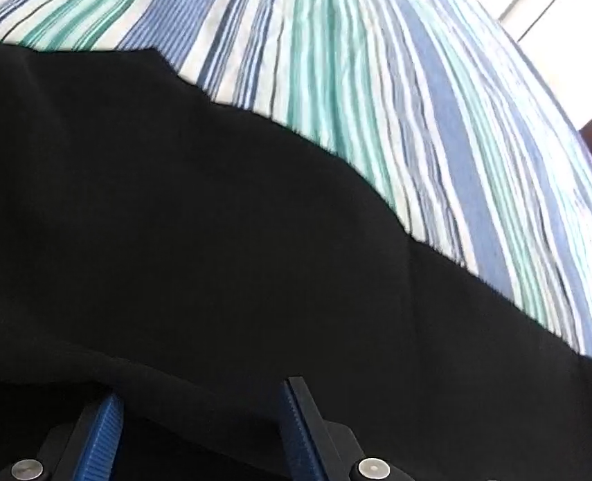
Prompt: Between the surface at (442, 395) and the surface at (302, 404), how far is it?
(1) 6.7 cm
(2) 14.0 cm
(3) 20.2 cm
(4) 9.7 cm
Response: (2) 14.0 cm

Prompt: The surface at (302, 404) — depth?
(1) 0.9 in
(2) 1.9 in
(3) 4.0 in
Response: (3) 4.0 in

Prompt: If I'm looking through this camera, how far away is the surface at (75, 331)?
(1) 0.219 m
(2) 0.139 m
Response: (2) 0.139 m

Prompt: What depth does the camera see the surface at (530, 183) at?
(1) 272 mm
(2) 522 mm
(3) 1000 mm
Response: (2) 522 mm

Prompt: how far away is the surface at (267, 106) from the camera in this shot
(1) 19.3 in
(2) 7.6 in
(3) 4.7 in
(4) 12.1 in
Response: (4) 12.1 in

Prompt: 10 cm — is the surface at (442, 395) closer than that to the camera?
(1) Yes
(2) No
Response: (2) No

